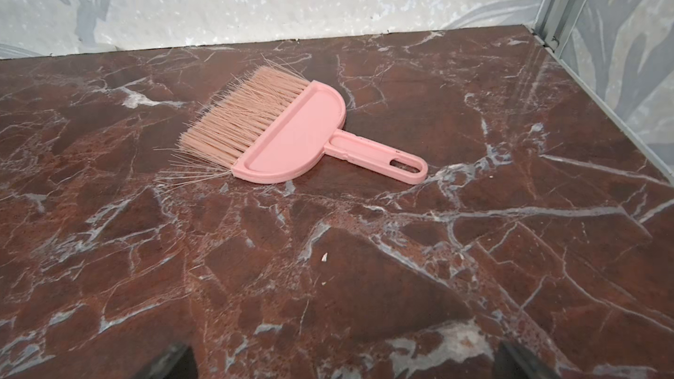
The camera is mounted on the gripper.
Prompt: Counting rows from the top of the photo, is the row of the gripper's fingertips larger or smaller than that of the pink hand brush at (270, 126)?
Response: The row number is larger for the gripper's fingertips.

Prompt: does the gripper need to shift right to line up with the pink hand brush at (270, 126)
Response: no

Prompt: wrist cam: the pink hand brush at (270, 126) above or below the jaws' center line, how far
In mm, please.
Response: Roughly 2 millimeters up.

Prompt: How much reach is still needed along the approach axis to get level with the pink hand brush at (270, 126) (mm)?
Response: 193 millimeters from the fingertips.

